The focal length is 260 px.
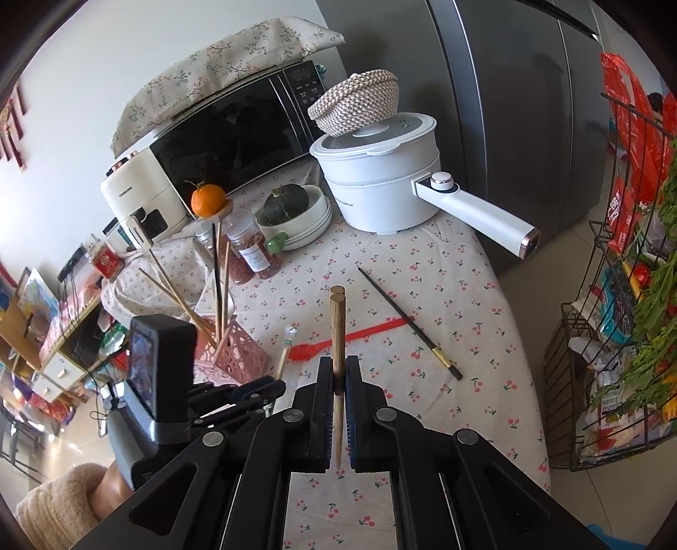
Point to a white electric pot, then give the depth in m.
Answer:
(381,185), 0.380 m

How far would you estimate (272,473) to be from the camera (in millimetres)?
52

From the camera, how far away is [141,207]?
21.64 inches

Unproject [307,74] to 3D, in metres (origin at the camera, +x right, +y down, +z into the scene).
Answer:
(-0.077, -0.524, 0.442)

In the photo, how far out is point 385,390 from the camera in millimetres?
295

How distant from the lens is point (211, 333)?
1.151 ft

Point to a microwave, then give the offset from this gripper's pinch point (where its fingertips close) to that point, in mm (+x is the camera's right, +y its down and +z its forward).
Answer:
(236, 126), offset (-246, -439, 354)

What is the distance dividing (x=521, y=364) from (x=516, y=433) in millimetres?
84

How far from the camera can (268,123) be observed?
0.50 meters

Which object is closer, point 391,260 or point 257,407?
point 257,407

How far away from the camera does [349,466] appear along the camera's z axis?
0.24m

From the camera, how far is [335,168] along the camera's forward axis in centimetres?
38.6

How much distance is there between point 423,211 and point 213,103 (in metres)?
0.53

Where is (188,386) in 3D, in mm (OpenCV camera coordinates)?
(-91, 53, 131)

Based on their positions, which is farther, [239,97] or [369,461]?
[239,97]

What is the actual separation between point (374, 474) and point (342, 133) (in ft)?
1.62

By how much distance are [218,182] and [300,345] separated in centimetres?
47.8

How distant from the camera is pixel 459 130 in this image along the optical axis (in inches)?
16.18

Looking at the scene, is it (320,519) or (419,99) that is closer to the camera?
(320,519)

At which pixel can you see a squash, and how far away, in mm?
(292,207), 490 mm
